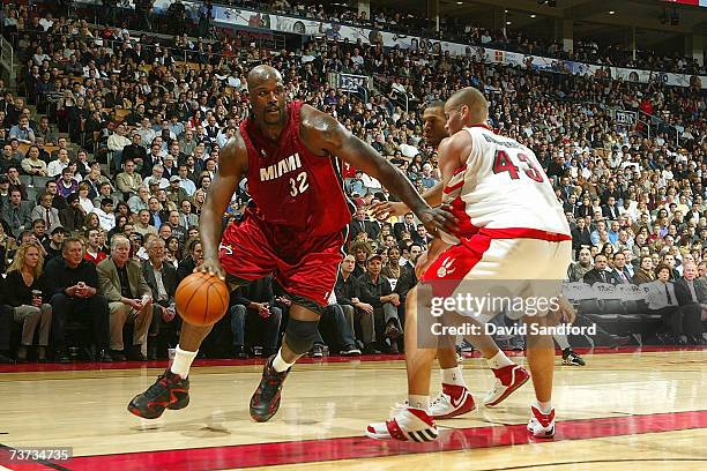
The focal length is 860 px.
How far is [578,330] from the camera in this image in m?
10.8

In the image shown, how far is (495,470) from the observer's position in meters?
2.87

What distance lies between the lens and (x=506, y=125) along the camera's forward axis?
754 inches

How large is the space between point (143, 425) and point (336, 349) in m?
5.32

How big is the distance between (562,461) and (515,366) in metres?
1.60

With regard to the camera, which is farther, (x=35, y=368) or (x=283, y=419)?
(x=35, y=368)

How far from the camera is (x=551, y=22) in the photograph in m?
28.6

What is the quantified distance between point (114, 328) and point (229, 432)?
452 cm

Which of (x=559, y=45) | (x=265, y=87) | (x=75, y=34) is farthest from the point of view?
(x=559, y=45)

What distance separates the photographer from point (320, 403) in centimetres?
491

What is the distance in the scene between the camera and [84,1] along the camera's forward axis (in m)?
16.7

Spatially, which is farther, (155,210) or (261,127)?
(155,210)

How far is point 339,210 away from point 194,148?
8.44 meters

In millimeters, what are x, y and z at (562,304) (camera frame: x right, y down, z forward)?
(997, 329, 4105)

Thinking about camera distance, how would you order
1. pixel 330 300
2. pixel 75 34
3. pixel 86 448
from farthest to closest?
pixel 75 34 → pixel 330 300 → pixel 86 448

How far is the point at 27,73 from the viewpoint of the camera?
43.3 feet

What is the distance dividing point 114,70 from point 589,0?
18279 millimetres

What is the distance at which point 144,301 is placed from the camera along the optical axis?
7953mm

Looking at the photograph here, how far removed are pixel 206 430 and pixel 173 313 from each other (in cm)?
455

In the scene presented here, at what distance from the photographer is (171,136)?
1232 centimetres

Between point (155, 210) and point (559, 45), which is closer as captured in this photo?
point (155, 210)

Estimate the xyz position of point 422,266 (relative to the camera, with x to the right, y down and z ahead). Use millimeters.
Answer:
(354, 158, 4426)

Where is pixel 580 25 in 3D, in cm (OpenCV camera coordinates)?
(779, -720, 2947)
